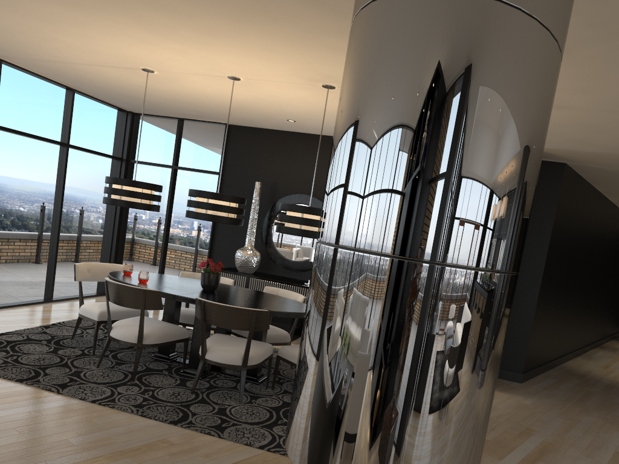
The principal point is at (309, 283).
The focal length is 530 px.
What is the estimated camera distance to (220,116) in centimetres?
701

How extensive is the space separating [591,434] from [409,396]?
4.65 meters

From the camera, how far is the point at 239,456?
3.42 meters

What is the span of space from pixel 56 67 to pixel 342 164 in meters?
5.48

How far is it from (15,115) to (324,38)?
4.22 m

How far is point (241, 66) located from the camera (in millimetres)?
4445

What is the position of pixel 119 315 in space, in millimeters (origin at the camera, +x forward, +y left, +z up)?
(5114, 1822, -307)

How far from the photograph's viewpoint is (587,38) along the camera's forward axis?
285 centimetres

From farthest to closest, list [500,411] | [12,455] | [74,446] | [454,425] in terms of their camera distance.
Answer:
[500,411]
[74,446]
[12,455]
[454,425]

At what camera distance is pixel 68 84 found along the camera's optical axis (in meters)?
6.44

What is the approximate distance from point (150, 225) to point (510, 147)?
7.22 m

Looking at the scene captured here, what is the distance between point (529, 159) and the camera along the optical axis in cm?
135

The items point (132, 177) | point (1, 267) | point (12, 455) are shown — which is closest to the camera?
point (12, 455)

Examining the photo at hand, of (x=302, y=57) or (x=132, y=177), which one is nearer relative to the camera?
(x=302, y=57)

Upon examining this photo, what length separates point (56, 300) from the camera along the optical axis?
7050mm

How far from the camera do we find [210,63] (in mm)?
4522

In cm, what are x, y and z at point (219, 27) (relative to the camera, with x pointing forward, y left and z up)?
(359, 60, 172)

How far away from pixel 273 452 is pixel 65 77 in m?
4.95

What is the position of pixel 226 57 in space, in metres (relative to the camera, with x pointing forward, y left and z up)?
(4.27, 0.66, 1.80)

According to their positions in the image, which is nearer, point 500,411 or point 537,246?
point 500,411

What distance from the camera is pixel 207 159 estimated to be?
7.59 meters

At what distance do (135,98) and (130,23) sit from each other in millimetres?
3051

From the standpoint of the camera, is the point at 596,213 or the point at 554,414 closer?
the point at 554,414
